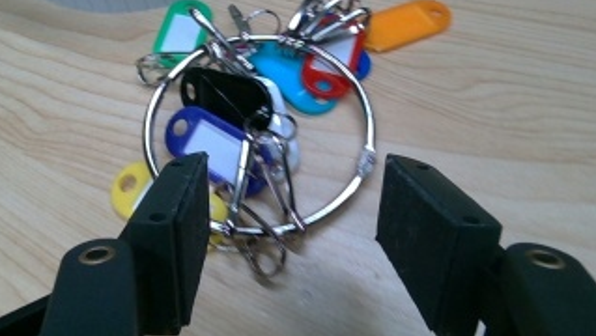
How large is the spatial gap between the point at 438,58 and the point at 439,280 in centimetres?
13.0

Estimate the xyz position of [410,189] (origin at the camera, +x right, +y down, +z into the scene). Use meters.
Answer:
(0.024, 0.005, 0.090)

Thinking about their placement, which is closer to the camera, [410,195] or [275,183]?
[410,195]

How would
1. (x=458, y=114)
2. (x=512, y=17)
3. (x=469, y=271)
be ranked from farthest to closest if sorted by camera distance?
1. (x=512, y=17)
2. (x=458, y=114)
3. (x=469, y=271)

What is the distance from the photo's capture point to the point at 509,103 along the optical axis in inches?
6.64

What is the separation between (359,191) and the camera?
14.7 cm

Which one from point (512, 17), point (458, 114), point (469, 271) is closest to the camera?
point (469, 271)

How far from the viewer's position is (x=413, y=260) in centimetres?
8.8

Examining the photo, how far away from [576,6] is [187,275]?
0.710 ft

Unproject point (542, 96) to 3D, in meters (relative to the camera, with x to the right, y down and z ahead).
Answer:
(0.097, -0.029, 0.170)

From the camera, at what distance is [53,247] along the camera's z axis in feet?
0.447

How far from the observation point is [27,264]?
0.133m

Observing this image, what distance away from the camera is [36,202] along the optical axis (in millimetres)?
146

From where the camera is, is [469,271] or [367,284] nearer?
[469,271]

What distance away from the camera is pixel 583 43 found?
186 millimetres

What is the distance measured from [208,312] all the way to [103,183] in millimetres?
66

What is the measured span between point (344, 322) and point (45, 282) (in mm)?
100

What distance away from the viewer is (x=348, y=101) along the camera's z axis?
17.0cm

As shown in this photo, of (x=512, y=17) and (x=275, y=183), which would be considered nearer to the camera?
(x=275, y=183)

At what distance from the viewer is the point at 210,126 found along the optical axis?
0.154 metres

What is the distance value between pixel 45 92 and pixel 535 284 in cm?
19.5

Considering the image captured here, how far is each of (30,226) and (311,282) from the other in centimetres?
10.4

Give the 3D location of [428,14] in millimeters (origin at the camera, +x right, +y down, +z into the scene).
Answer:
(61, -72, 196)
